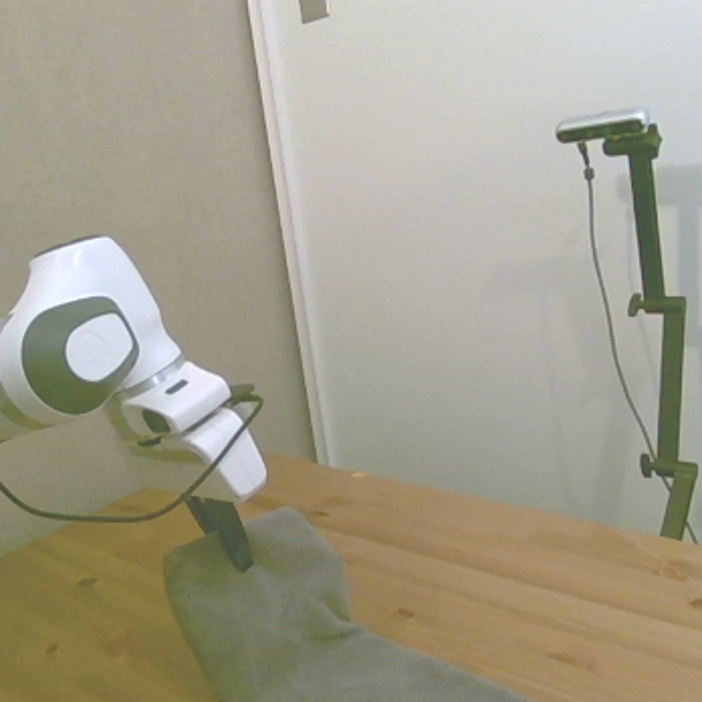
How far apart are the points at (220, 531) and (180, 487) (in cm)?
5.8
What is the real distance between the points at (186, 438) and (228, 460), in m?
0.040
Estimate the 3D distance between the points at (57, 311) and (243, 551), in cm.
30.7
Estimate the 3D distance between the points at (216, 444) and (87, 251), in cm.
19.3
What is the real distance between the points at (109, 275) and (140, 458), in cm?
20.6
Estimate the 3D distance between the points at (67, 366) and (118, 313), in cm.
6.9
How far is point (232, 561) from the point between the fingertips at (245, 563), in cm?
1.6
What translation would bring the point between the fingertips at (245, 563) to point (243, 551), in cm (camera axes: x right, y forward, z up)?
0.0, -1.2, 1.5
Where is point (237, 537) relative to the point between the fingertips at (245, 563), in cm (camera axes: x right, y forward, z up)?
-0.5, -2.0, 3.1
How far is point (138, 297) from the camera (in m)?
0.684
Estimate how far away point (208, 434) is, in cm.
66.7
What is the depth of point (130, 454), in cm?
79.8
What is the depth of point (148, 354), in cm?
68.7
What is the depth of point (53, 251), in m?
0.655
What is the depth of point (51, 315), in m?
0.602
